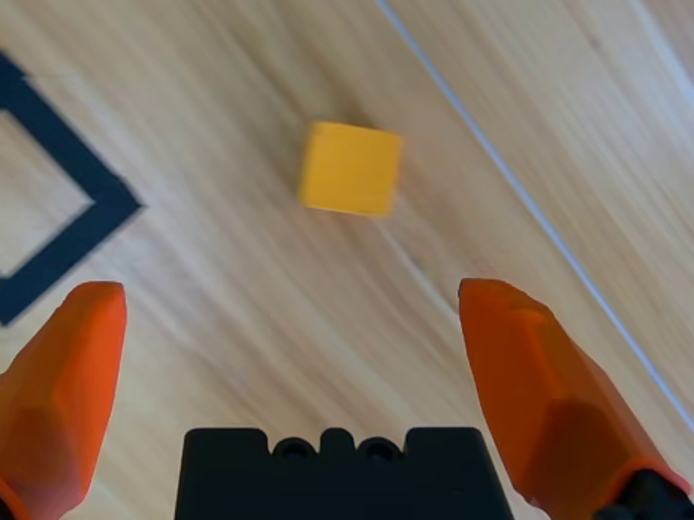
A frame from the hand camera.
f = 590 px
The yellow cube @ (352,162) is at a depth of 26.1 centimeters.
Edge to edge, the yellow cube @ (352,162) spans 4.2 centimeters.
